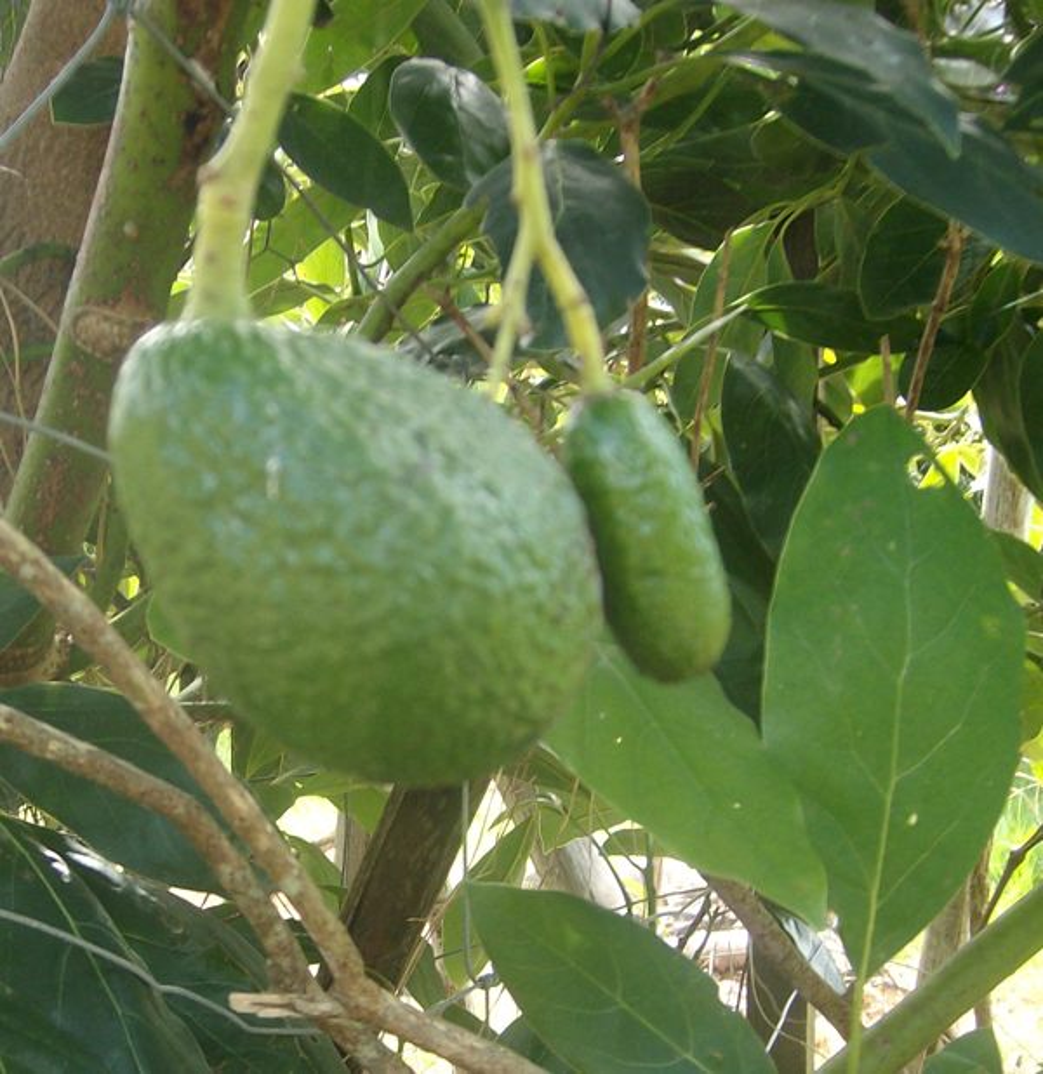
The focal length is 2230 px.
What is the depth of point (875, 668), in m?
0.616
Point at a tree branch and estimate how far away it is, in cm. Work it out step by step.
Position in the image: (783, 953)
Endpoints: (715, 876), (849, 1031)
Span in pixels = √((849 − 715)² + (1031 − 876)²) = 205 px
Real span ≈ 6.5 cm
Distance from the camera = focal length × real span / span in pixels = 2230 × 6.5 / 205 = 70.7 cm
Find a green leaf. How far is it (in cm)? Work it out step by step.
Position in the image: (892, 685)
Endpoints: (882, 409), (897, 946)
Span in pixels = √((897 − 882)² + (946 − 409)²) = 537 px
Real span ≈ 14.8 cm
Distance from the camera = focal length × real span / span in pixels = 2230 × 14.8 / 537 = 61.5 cm
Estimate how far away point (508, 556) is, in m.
0.439
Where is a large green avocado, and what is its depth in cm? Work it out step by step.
Position in the image: (353, 548)
Endpoints: (131, 357), (555, 715)
Span in pixels = √((555 − 131)² + (715 − 357)²) = 555 px
Real span ≈ 11.0 cm
Distance from the camera = focal length × real span / span in pixels = 2230 × 11.0 / 555 = 44.2 cm
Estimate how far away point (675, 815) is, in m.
0.600
